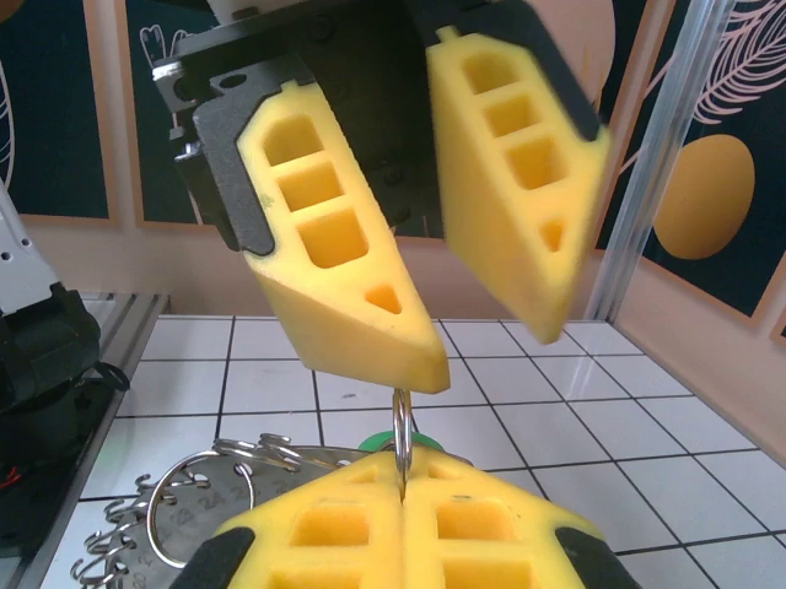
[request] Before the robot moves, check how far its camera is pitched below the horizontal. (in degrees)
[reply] 25 deg.
